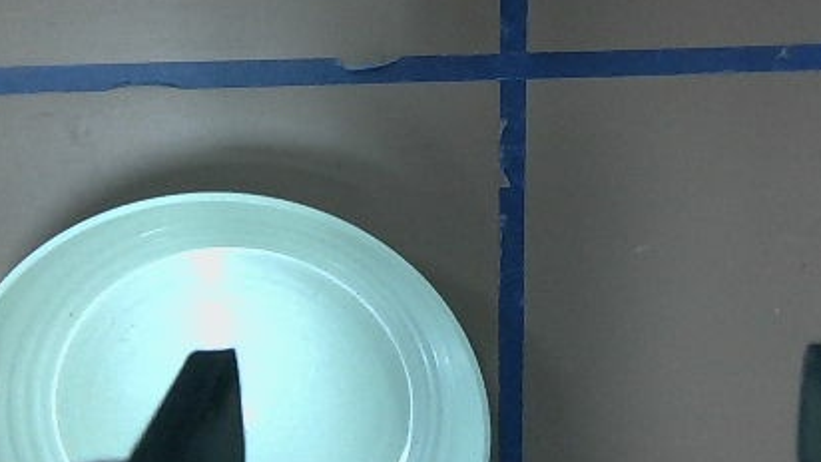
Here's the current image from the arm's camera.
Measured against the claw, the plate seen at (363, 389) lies left.
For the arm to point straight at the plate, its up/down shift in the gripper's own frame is 9.5cm down.
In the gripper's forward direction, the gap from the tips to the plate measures 18.5cm.
